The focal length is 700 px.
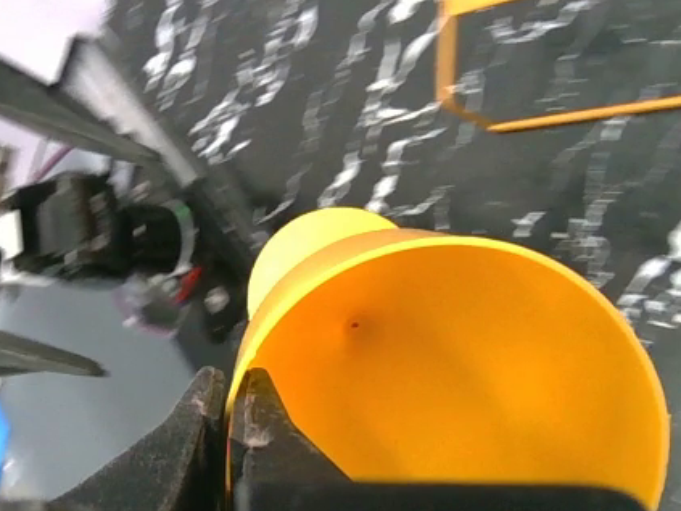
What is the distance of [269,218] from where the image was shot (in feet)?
1.741

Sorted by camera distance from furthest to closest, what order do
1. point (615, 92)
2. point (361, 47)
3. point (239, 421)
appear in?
point (361, 47), point (615, 92), point (239, 421)

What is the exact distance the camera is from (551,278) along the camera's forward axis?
145 mm

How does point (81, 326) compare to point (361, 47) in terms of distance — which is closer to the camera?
point (361, 47)

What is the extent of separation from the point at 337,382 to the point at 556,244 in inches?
8.36

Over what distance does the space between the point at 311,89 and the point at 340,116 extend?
0.036 meters

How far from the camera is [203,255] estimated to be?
1.899 feet

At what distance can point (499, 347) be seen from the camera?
18.5 cm

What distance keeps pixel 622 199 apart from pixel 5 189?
0.294 meters

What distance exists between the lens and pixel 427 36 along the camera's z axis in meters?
0.438

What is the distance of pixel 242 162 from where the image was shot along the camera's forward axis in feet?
1.815

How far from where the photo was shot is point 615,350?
5.71 inches

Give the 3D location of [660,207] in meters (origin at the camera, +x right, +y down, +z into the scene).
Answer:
(0.149, -0.022, 0.347)

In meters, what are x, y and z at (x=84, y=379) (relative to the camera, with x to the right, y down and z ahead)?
(-0.278, 0.134, 0.725)

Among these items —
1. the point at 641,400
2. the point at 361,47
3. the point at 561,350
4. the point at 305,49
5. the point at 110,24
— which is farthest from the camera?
the point at 110,24

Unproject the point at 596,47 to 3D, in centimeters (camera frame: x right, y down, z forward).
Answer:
(12.6, -10.3, 37.0)

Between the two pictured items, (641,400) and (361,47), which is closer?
(641,400)

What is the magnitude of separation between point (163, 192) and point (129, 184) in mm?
50

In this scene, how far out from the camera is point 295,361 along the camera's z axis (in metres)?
0.202

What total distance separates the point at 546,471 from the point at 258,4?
0.460 metres

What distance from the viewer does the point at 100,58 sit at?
27.95 inches

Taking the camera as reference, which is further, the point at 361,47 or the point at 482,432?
the point at 361,47
